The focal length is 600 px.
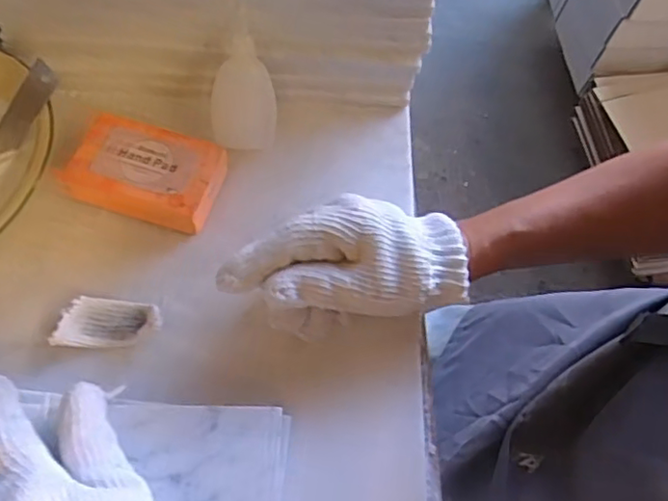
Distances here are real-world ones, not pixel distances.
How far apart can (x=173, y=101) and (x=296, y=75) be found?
0.101m

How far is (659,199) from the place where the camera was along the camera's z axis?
1.187 feet

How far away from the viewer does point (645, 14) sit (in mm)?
1048

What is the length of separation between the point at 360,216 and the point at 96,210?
0.643 feet

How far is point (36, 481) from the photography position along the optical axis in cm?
30.5

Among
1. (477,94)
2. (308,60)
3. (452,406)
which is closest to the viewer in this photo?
(308,60)

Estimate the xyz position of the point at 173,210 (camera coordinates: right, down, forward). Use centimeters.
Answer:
(-10.6, -2.8, 39.8)

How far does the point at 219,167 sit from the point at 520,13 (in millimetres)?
1352

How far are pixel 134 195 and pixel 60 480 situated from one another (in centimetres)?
17.6

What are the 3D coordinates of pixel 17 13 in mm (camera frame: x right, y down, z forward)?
(-218, -164, 406)

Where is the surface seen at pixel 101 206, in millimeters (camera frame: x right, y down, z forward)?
(-161, -32, 418)

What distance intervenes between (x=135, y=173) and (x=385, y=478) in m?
0.251

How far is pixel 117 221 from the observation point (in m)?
0.419

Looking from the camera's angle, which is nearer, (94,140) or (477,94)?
(94,140)

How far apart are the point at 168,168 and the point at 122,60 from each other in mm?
107

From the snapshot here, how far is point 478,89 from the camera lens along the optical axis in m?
1.392

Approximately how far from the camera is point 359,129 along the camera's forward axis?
1.555 ft

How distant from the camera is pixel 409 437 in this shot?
38.0 cm

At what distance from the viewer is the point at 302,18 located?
413 mm

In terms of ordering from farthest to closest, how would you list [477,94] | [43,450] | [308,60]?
[477,94] > [308,60] > [43,450]

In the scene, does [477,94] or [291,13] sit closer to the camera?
[291,13]

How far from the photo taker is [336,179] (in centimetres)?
45.6

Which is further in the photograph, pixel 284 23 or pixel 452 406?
pixel 452 406
